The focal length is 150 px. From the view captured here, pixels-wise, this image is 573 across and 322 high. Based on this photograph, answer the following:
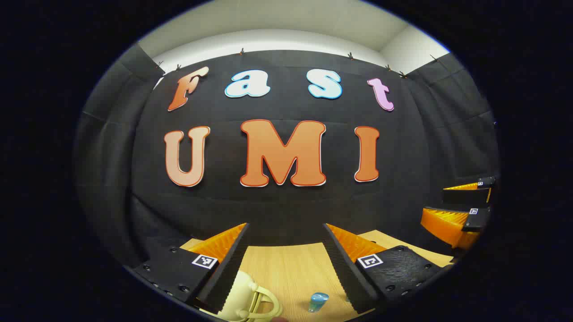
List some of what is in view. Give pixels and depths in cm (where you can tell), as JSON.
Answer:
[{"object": "cream-coloured suitcase", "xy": [241, 297]}, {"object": "light wood desk", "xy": [291, 268], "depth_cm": 44.2}]

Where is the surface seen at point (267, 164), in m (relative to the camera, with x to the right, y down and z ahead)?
(-0.078, 0.004, 0.606)

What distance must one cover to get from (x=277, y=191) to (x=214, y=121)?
47.4cm

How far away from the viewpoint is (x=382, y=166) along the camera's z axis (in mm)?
657

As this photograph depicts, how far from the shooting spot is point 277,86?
0.614m

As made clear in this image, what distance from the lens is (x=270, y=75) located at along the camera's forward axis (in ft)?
2.008

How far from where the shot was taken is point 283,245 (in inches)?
24.93

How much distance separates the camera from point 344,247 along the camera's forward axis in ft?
0.283

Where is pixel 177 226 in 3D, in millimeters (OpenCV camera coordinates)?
(-626, 410, 563)

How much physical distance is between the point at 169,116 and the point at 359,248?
0.946 meters

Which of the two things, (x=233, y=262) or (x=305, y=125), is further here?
(x=305, y=125)

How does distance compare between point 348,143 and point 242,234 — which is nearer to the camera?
point 242,234

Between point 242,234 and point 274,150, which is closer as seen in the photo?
point 242,234

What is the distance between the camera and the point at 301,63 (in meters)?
0.629

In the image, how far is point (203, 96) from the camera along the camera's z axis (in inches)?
22.95

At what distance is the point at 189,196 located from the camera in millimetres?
578

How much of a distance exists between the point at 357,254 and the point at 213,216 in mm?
697

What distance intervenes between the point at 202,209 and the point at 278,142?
0.519 m
